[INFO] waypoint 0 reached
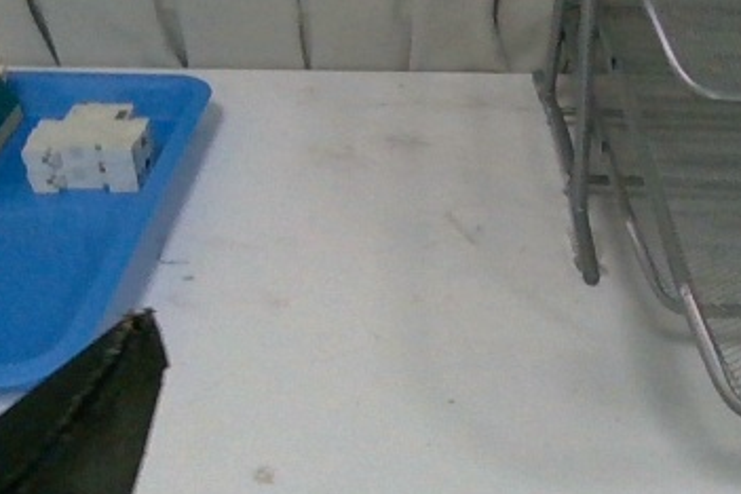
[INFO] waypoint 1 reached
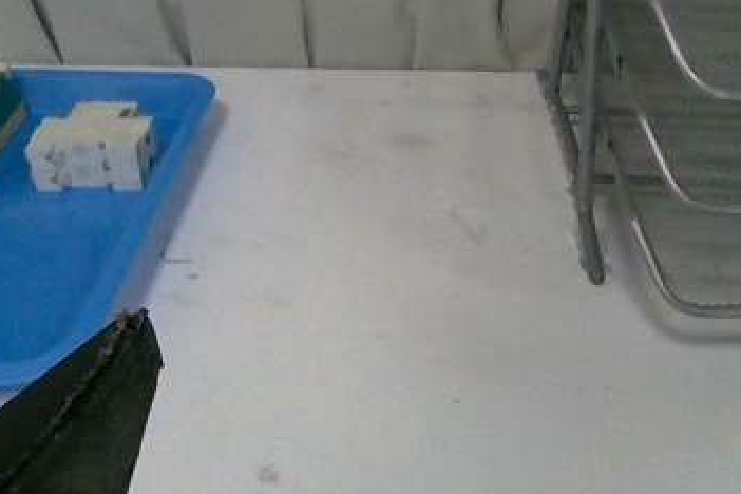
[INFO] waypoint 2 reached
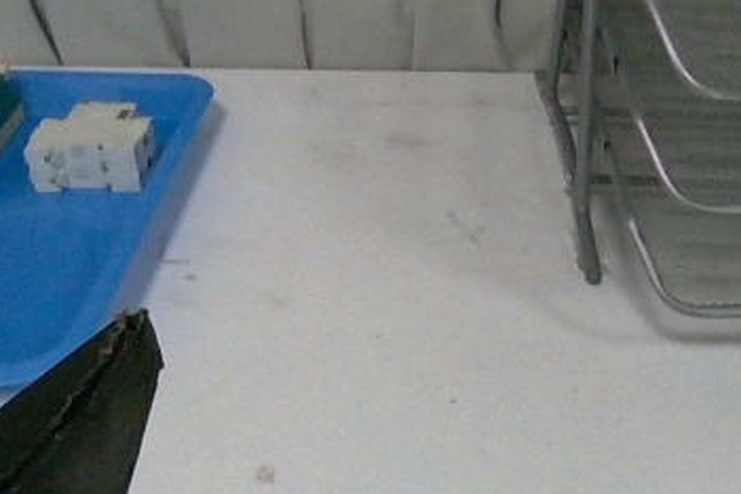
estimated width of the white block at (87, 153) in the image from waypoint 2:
8.4cm
